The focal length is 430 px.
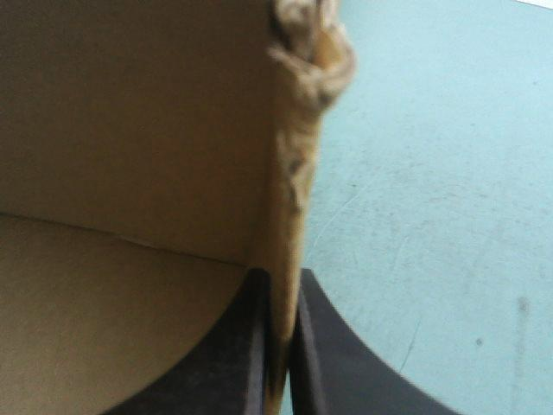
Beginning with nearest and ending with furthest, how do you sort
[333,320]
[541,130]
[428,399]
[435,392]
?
[428,399]
[333,320]
[435,392]
[541,130]

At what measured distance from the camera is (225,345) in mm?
80

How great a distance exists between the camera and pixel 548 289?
254 mm

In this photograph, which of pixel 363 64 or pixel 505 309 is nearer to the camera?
pixel 505 309

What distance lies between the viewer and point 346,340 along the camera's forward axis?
83 millimetres

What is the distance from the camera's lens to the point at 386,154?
309mm

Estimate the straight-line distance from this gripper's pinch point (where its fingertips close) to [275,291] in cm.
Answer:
1.9

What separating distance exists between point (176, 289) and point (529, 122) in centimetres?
29.6

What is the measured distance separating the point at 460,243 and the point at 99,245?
214 millimetres

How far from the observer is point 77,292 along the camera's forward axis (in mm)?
220

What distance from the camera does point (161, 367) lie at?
204mm

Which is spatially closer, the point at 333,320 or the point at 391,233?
the point at 333,320

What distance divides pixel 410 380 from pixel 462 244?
0.308 ft

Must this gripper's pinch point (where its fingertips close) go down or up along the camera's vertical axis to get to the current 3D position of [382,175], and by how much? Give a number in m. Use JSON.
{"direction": "up", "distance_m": 0.041}

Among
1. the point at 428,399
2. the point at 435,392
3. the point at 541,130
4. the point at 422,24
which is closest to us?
the point at 428,399

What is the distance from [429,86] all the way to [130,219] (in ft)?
0.869

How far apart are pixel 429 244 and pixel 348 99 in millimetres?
135

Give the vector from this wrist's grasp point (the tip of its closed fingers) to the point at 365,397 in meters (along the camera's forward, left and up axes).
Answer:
(-0.059, -0.012, 0.001)

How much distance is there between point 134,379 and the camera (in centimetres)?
20.1

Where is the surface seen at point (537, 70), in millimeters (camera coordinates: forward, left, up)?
(382, -233, 104)

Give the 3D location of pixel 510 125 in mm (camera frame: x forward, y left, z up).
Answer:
(336, -183, 48)

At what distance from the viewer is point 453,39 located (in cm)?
40.2

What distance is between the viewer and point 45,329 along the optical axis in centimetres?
21.1

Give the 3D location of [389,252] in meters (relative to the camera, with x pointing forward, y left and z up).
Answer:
(0.260, -0.069, -0.040)

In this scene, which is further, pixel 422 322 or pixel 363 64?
pixel 363 64

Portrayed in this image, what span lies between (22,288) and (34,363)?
1.56 inches

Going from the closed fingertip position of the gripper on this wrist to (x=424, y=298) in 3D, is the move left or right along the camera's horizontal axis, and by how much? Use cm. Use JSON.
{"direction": "right", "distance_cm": 8.3}
